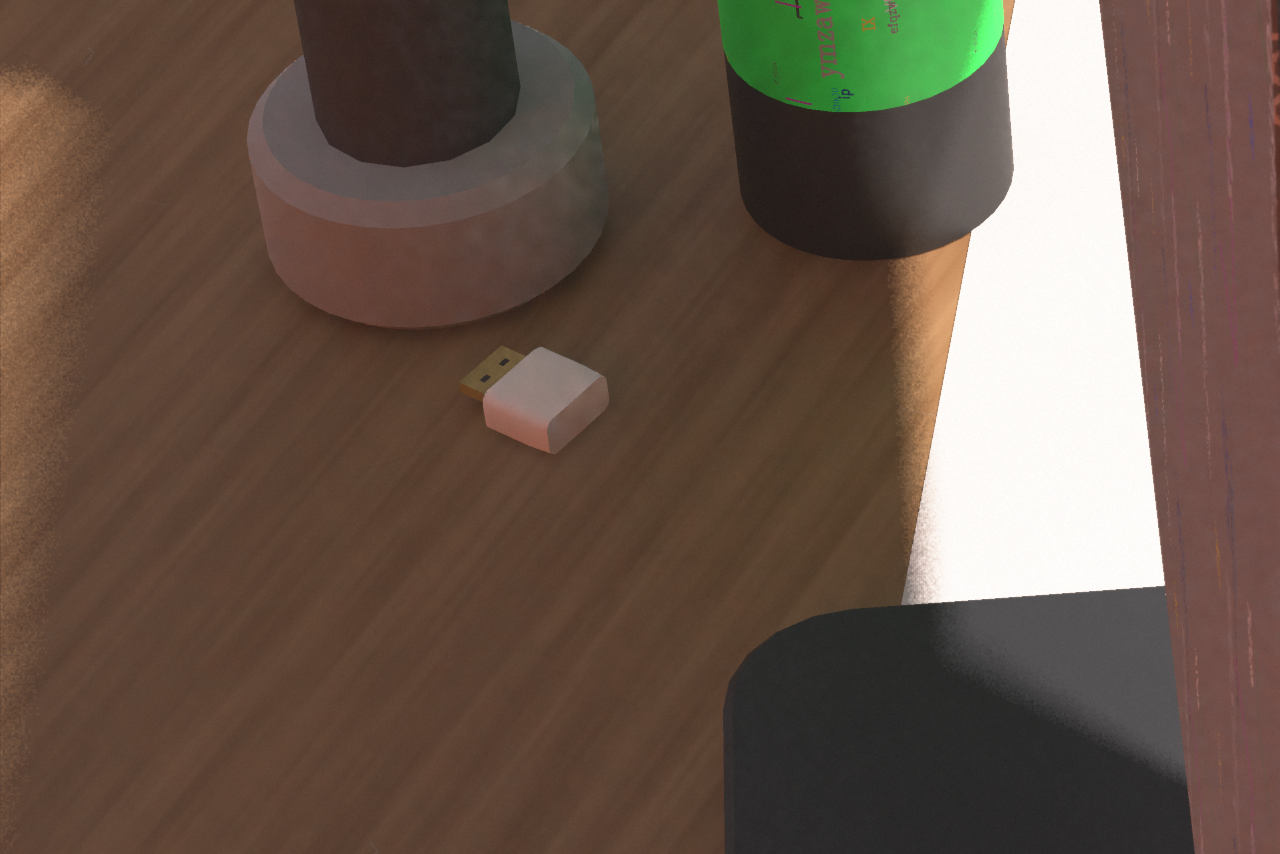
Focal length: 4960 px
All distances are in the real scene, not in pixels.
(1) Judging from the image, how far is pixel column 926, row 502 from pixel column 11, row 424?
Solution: 19.8 cm.
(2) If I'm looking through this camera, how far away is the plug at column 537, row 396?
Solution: 102.3 cm.
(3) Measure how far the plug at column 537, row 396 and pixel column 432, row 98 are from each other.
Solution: 6.7 cm.
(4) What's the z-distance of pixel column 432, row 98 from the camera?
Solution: 103.4 cm.
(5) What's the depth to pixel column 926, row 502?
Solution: 99.9 cm.
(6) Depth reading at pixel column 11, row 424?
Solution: 104.9 cm.
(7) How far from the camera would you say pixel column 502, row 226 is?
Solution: 104.1 cm.
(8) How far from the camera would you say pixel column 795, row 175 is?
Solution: 105.1 cm.
